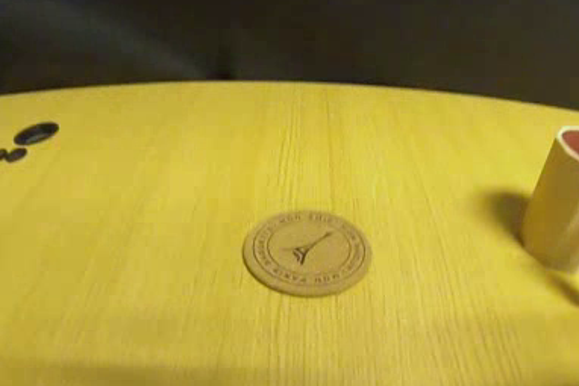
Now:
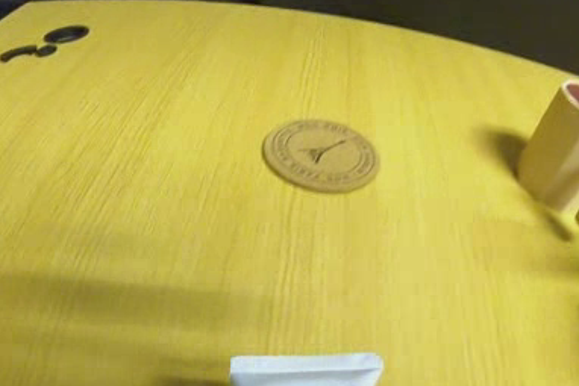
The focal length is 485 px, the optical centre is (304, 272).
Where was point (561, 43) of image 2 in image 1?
[546, 78]
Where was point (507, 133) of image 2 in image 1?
[506, 193]
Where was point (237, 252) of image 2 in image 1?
[224, 376]
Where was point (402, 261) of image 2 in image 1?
[404, 365]
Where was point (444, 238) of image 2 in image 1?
[449, 330]
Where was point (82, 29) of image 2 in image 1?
[51, 126]
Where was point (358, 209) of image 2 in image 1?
[351, 311]
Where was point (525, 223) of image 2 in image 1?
[535, 295]
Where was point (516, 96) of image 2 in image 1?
[511, 148]
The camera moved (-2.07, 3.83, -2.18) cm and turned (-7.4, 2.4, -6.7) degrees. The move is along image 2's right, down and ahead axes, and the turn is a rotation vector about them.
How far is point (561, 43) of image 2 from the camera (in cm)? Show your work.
In image 1: (546, 78)
Lens distortion: too large to triangulate
Depth ≈ 50.6 cm
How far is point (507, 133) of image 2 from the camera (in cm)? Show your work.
In image 1: (506, 193)
Lens distortion: too large to triangulate
Depth ≈ 42.7 cm
